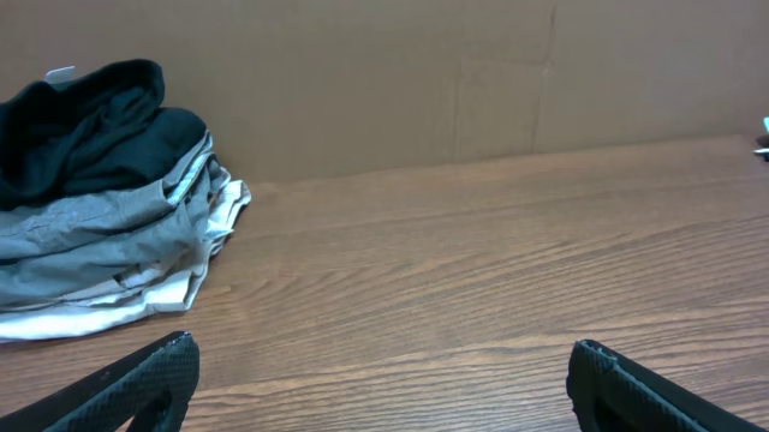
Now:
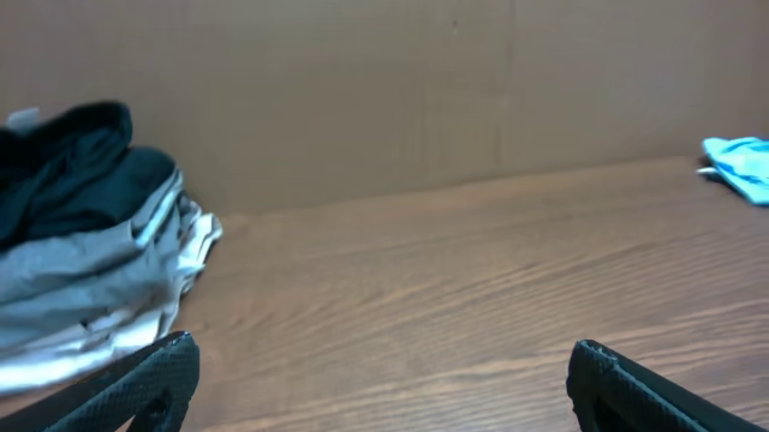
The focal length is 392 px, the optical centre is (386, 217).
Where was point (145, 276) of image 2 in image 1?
[176, 235]
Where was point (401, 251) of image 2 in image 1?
[432, 222]
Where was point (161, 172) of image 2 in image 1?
[192, 134]
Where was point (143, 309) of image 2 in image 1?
[174, 268]
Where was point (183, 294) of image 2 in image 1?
[212, 256]
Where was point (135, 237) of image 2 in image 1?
[166, 195]
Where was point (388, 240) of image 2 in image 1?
[418, 211]
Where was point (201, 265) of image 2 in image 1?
[229, 230]
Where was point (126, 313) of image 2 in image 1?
[157, 272]
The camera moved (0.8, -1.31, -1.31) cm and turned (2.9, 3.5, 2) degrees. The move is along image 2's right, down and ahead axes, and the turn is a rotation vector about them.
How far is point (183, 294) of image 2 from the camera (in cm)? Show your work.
Match in image 1: (212, 256)
Lens distortion: small
Corrected for the turn = (212, 256) rotated by (-2.9, -3.5, -2) degrees = (183, 284)
Shift in y = 284 − 294 = -10 px
Pixels from centre = 284 − 217 = 67 px
Depth = (focal length × move down − pixels from centre × move ahead) / shift = (392 × (-1.31) − 67 × (-1.31)) / (-10) = (-513.52 − (-87.77)) / (-10) = -425.75 / (-10) = 42.6 cm
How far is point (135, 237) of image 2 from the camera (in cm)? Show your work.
Match in image 1: (166, 195)
Lens distortion: small
Corrected for the turn = (166, 195) rotated by (-2.9, -3.5, -2) degrees = (133, 223)
Shift in y = 223 − 237 = -14 px
Pixels from centre = 223 − 217 = 6 px
Depth = (focal length × move down − pixels from centre × move ahead) / shift = (392 × (-1.31) − 6 × (-1.31)) / (-14) = (-513.52 − (-7.86)) / (-14) = -505.66 / (-14) = 36.1 cm
